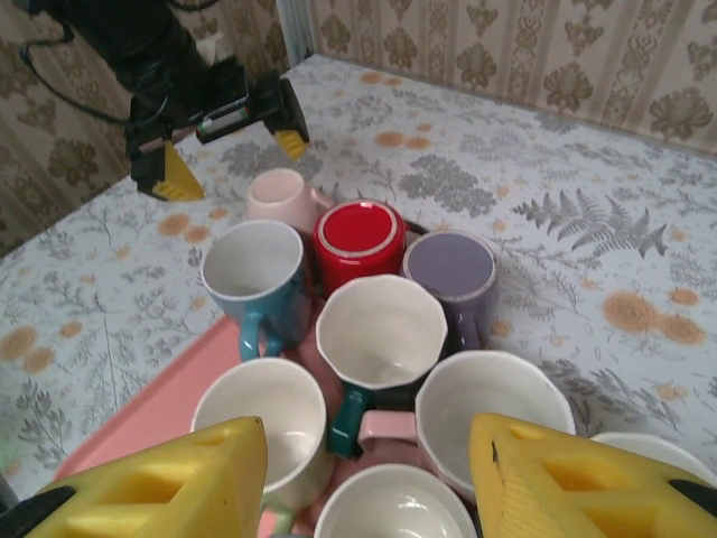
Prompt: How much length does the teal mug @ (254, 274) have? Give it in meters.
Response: about 0.115 m

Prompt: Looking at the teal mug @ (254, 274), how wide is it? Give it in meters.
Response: about 0.069 m

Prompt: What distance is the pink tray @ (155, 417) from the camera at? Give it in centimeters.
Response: about 37.3 cm

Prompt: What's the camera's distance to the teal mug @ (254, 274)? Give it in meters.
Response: about 0.381 m

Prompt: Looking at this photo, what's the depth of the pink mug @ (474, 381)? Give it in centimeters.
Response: about 27.2 cm

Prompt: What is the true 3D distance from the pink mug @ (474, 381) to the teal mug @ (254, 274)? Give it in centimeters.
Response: about 20.7 cm

